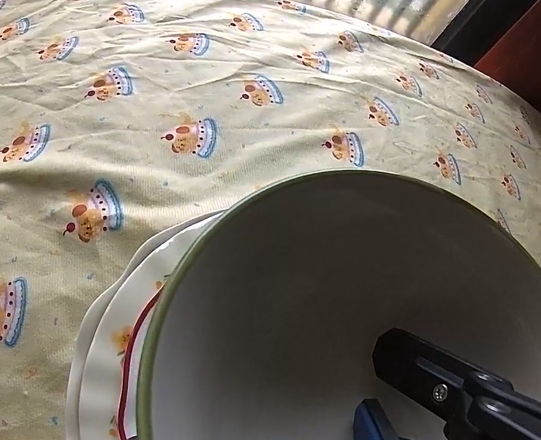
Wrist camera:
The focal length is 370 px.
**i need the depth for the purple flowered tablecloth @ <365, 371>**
not in frame

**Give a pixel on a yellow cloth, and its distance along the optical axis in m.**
<32, 161>, 0.195 m

